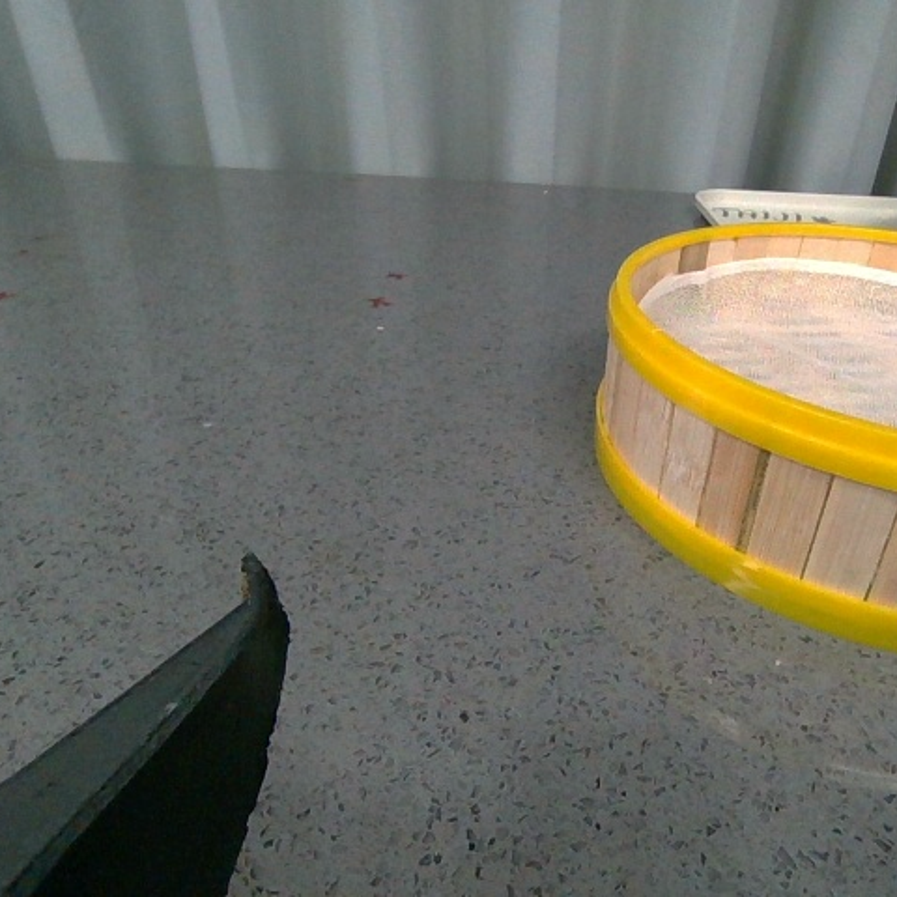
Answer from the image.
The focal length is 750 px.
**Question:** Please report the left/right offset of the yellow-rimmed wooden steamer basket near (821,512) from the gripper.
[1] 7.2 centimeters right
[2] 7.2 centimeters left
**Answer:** 1

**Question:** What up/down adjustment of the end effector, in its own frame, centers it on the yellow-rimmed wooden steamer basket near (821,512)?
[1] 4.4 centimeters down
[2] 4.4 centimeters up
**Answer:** 1

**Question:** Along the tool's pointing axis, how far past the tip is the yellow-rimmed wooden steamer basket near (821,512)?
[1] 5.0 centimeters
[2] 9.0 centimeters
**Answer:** 2

